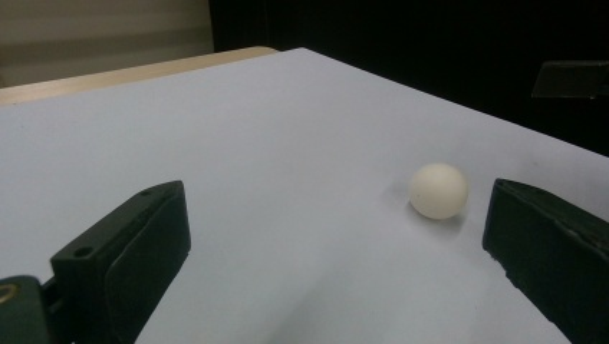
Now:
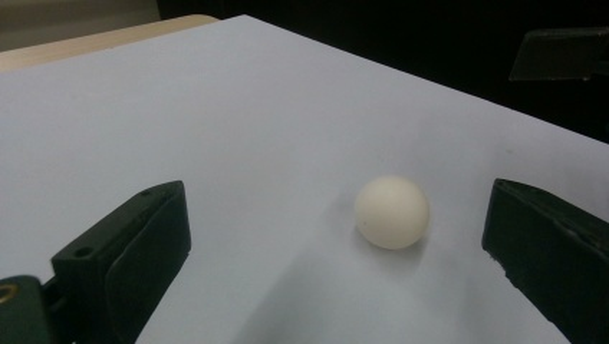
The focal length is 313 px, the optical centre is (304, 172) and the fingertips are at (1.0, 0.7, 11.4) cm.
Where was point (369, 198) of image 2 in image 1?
[422, 177]
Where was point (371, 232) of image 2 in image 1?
[421, 204]
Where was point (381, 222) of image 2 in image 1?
[431, 194]
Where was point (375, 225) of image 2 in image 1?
[426, 198]
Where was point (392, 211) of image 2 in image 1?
[440, 186]
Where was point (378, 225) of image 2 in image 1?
[429, 197]
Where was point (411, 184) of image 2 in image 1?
[456, 169]
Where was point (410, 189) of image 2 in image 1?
[454, 173]
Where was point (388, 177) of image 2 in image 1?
[437, 163]
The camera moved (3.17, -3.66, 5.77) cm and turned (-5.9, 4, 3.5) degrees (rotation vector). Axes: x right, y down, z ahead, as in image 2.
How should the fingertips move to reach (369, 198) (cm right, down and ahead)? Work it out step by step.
In image 1: (422, 177)
Lens distortion: small
Corrected for the turn = (422, 177) rotated by (5.9, -4, -3.5) degrees = (397, 139)
Disparity in y = 139 − 198 = -59 px
Pixels from centre = 139 − 172 = -33 px
Depth = (focal length × move down − pixels from centre × move ahead) / disparity = (313 × (-3.66) − (-33) × 5.77) / (-59) = (-1145.58 − (-190.41)) / (-59) = -955.17 / (-59) = 16.2 cm
Right of the camera = (x − centre x) × depth / focal length = (369 − 304) × 16.2 / 313 = 3.4 cm
Down from the camera = (y − centre y) × depth / focal length = (198 − 172) × 16.2 / 313 = 1.3 cm
From the fingertips = (right, down, depth) − fingertips = (3.4, 1.3, 16.2) − (1.0, 0.7, 11.4) = (2.4, 0.6, 4.8) cm
Would the fingertips close on that exact spot? no
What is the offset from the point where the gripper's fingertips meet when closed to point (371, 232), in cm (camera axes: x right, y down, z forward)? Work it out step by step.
In image 1: (421, 204)
Lens distortion: small
Corrected for the turn = (421, 204) rotated by (5.9, -4, -3.5) degrees = (397, 165)
Disparity in y = 165 − 232 = -67 px
Pixels from centre = 165 − 172 = -7 px
Depth = (focal length × move down − pixels from centre × move ahead) / disparity = (313 × (-3.66) − (-7) × 5.77) / (-67) = (-1145.58 − (-40.39)) / (-67) = -1105.19 / (-67) = 16.5 cm
Right of the camera = (x − centre x) × depth / focal length = (371 − 304) × 16.5 / 313 = 3.5 cm
Down from the camera = (y − centre y) × depth / focal length = (232 − 172) × 16.5 / 313 = 3.2 cm
From the fingertips = (right, down, depth) − fingertips = (3.5, 3.2, 16.5) − (1.0, 0.7, 11.4) = (2.5, 2.5, 5.1) cm
Would the fingertips close on that exact spot? no
